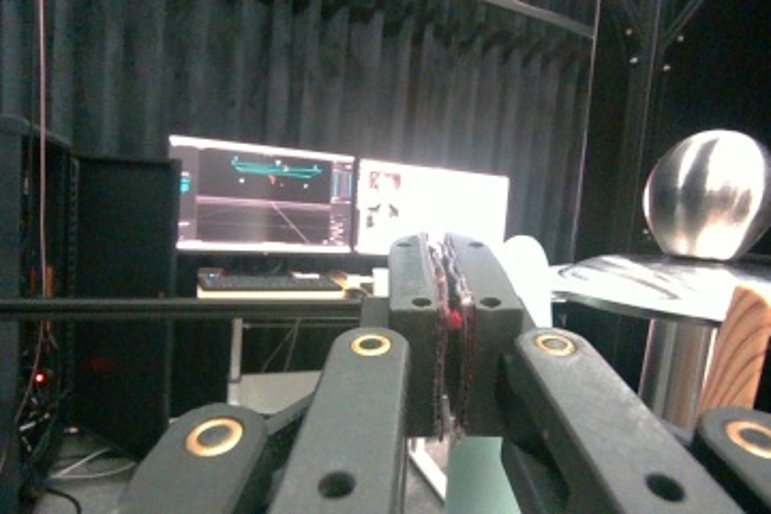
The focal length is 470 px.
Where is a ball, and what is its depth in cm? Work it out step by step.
Position in the image: (712, 193)
Endpoints: (713, 129), (713, 260)
Size in the image = 260 − 129 = 131 px
Physical size ≈ 3.5 cm
Depth = focal length × physical size ÷ size in the image = 470 × 3.5 ÷ 131 = 12.6 cm
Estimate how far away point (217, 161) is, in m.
1.43
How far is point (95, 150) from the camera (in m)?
1.64
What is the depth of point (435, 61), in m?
2.10
